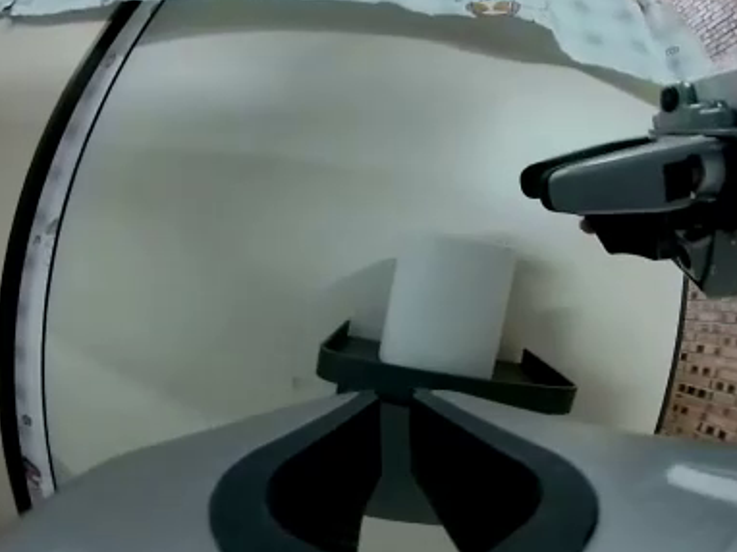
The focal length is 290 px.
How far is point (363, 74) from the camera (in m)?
0.307
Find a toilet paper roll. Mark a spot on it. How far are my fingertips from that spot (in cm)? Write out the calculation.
Where the fingertips would meet: at (418, 390), depth ≈ 11.0 cm
Toilet paper roll: at (450, 282), depth ≈ 18.8 cm
Ahead = object depth − fingertip depth = 18.8 − 11.0 = 7.8 cm
Right of the fingertips ≈ 2.6 cm
Down from the fingertips ≈ -3.6 cm
Straight-line distance = √(ahead² + right² + down²) = √(7.8² + 2.6² + (-3.6)²) = 9.0 cm
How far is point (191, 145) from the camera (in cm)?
29.9
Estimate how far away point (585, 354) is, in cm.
27.0
